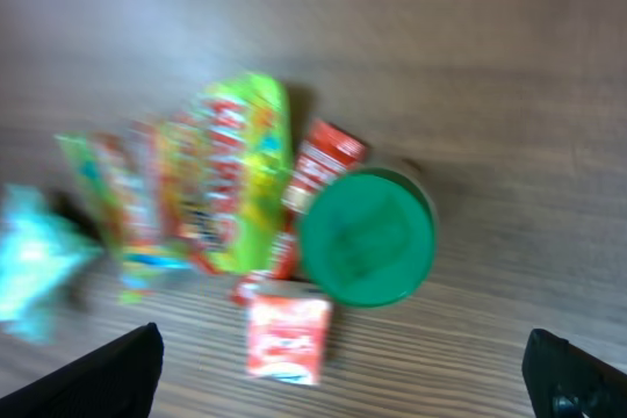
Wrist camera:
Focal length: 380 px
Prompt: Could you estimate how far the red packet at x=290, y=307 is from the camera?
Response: 25.0cm or so.

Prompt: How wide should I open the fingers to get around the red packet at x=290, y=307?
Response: 5.3cm wide.

